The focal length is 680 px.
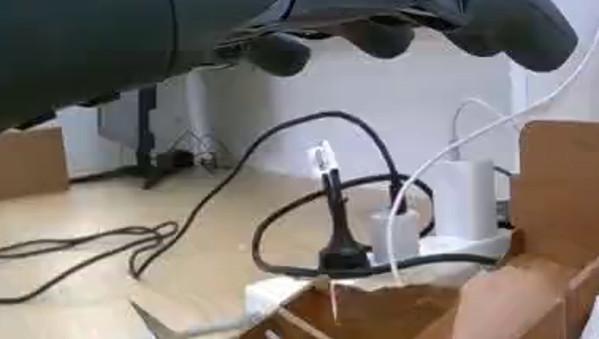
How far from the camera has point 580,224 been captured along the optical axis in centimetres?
23.3

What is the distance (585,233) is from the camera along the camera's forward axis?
23.2 cm

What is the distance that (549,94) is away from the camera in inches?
18.11

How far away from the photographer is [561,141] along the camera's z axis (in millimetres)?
238

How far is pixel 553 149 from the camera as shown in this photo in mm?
242

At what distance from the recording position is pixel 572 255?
239 millimetres

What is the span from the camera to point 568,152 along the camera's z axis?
0.772 feet

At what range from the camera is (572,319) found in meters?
0.166

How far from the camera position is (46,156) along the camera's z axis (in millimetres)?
1331
